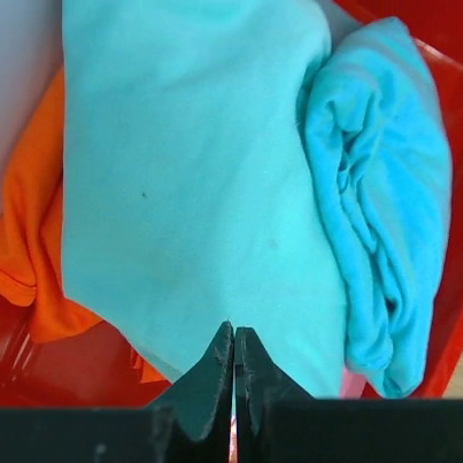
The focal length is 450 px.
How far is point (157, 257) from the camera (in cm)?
19.7
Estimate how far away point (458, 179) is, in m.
0.374
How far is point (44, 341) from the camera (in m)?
0.309
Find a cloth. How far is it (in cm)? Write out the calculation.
Position in the image: (185, 152)
Edge pixels: (64, 198), (314, 198)
Apparent size = 314 - 64 = 250 px
Physical size ≈ 11.6 cm
Distance from the camera = focal length · physical size / apparent size = 450 · 11.6 / 250 = 20.9 cm
